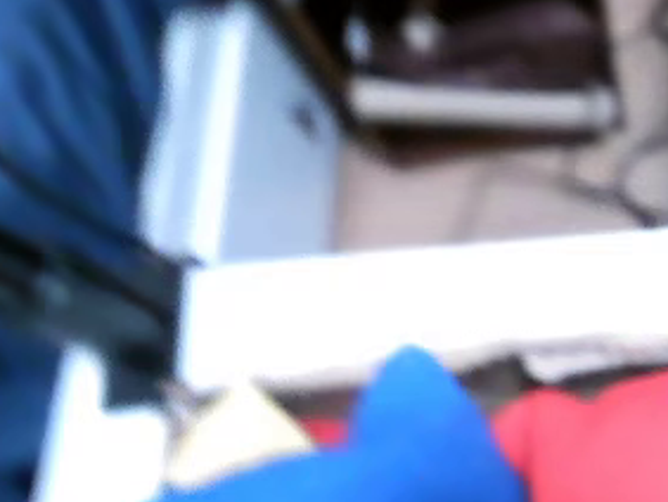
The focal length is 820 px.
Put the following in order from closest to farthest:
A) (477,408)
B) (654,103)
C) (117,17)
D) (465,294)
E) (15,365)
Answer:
(477,408) < (465,294) < (15,365) < (117,17) < (654,103)

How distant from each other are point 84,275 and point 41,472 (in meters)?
0.211

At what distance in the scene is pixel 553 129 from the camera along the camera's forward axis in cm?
72.3

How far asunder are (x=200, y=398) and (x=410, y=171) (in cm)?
63.0

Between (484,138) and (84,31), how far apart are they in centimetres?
39.8

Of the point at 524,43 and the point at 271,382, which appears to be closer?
the point at 271,382

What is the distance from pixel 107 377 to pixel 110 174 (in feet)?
0.917

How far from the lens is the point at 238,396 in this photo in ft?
0.687

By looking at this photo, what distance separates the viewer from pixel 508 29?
0.669 meters

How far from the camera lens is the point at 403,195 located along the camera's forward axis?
0.837 meters

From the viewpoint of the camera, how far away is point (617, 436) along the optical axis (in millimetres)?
150

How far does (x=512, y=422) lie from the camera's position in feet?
0.593

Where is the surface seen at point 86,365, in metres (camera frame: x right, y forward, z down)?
(-0.096, 0.337, 0.045)

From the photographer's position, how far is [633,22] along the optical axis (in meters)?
0.784

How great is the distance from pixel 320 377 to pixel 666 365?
83 mm

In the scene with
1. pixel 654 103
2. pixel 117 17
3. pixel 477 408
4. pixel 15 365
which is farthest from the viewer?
pixel 654 103

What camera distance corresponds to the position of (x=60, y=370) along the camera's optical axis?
1.491 ft

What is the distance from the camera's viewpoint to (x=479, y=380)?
0.644 feet

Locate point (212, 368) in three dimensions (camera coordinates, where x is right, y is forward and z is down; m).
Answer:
(-0.044, 0.308, 0.043)

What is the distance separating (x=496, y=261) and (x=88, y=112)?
38.2 cm

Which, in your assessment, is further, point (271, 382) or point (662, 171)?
point (662, 171)

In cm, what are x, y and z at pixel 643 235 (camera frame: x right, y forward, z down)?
(9.8, 25.5, -0.5)

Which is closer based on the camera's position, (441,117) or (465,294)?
(465,294)
